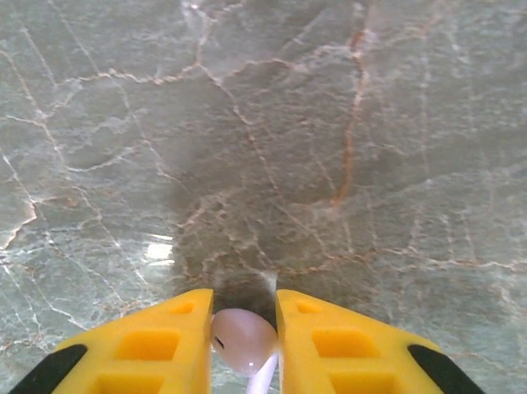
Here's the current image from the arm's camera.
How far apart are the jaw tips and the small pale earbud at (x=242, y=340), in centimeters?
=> 0.9
